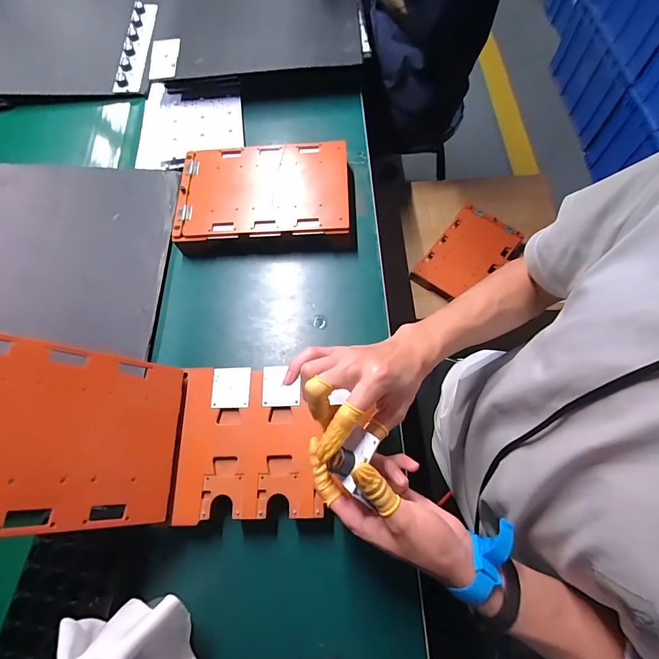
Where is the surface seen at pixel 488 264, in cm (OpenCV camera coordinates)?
(36.5, -15.1, 86.4)

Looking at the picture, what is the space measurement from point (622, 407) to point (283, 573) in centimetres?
37.6

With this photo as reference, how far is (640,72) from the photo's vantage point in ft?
3.296

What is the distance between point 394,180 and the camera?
1388mm

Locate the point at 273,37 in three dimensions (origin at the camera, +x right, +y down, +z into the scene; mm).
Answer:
(-120, -624, 802)

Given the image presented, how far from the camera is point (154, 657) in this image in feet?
1.025

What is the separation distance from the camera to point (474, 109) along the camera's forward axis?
3.110ft

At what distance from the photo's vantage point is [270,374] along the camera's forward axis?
1.471ft

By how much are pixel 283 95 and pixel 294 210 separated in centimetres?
27.0

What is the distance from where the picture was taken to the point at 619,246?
28.1cm

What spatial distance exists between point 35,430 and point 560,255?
521 mm

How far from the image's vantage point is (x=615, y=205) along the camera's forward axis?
308mm

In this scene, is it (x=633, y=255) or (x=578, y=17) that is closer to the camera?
(x=633, y=255)

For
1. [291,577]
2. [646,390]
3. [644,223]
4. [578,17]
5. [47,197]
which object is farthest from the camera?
[578,17]

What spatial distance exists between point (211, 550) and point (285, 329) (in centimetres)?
26.9

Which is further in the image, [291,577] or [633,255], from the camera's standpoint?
[291,577]

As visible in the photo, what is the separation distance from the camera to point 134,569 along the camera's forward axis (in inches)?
14.89

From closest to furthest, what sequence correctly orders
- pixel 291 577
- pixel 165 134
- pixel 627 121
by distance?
pixel 291 577 → pixel 165 134 → pixel 627 121

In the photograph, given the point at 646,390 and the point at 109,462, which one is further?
the point at 109,462

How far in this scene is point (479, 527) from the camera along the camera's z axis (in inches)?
18.52

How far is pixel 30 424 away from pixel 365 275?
16.03 inches

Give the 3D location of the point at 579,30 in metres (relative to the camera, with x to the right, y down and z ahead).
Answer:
(0.800, -0.957, 1.202)

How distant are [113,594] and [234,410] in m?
0.205
